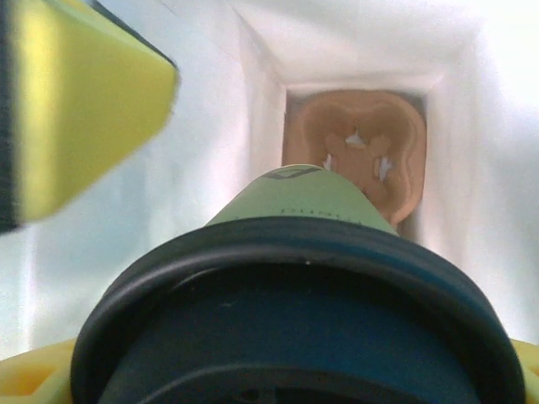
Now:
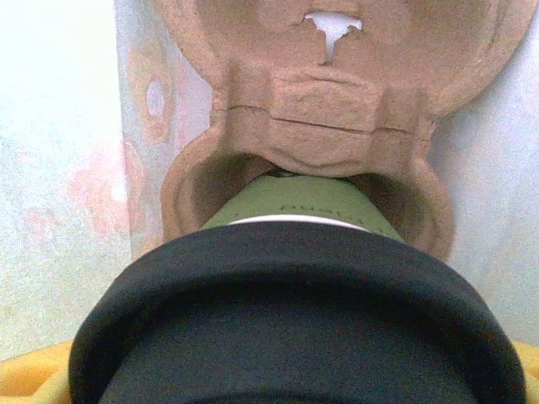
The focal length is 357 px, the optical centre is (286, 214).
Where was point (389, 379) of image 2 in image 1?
on the gripper
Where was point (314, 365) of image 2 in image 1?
on the gripper
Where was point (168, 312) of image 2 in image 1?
on the gripper
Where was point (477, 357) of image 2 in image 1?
on the gripper
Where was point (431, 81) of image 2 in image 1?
[415, 212]
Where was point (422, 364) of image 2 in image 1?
on the gripper
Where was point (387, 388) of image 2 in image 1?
on the gripper
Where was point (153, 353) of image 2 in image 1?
on the gripper
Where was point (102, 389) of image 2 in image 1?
on the gripper
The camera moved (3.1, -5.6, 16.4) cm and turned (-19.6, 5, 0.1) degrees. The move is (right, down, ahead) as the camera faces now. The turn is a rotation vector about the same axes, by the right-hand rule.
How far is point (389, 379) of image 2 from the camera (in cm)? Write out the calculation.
Same point in image 1: it moves with the camera, so can't triangulate
Depth ≈ 4.9 cm
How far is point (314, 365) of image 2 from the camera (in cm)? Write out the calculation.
Same point in image 1: it moves with the camera, so can't triangulate
Depth ≈ 4.8 cm
